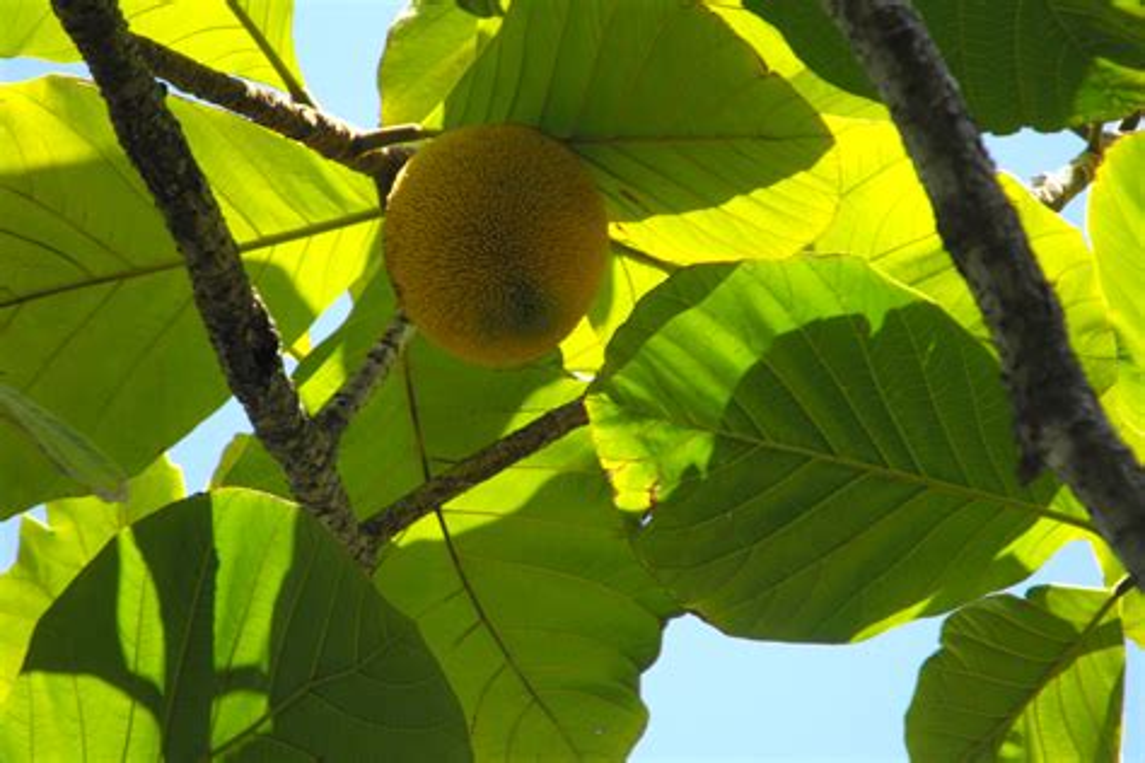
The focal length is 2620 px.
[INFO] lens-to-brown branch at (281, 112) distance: 132 centimeters.
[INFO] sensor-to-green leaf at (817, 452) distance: 127 centimeters.
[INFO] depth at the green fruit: 127 centimeters.
